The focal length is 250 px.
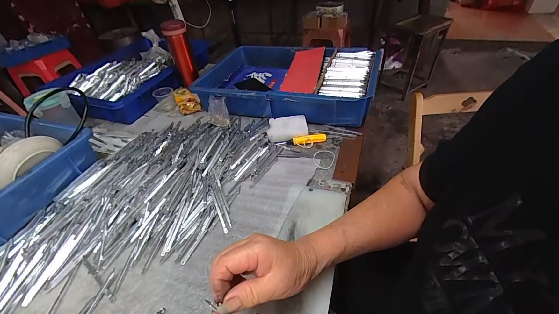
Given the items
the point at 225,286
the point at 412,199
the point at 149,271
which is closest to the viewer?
the point at 225,286

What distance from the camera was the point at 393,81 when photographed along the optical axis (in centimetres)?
170.6

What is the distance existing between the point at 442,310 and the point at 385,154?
119.1cm

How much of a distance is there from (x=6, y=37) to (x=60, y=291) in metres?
2.167

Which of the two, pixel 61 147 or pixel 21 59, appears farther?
pixel 21 59

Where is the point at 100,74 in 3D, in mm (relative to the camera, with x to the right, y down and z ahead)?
(-493, -227, 688)

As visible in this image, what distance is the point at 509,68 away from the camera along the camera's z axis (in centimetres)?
163.2

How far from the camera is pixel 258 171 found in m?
0.461

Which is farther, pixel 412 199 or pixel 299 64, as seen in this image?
pixel 299 64

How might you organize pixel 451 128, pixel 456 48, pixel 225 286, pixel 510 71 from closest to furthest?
pixel 225 286, pixel 451 128, pixel 510 71, pixel 456 48

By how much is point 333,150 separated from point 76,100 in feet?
1.975

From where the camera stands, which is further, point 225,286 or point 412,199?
point 412,199

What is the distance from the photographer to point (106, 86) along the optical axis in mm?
633

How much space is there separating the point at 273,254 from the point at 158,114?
55.9 cm

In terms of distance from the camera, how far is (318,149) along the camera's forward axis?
50.0 centimetres

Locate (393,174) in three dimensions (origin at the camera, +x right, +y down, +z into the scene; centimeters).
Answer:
(54.6, 8.3, 120.0)

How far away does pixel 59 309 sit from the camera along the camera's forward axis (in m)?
0.319

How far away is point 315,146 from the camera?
507 mm

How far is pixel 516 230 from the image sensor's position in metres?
0.182

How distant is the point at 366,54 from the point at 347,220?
1.587 feet

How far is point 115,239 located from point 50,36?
1729 millimetres

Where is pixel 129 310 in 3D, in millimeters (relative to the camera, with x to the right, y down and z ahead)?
(-187, 191, 312)

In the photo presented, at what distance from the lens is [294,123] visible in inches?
20.70
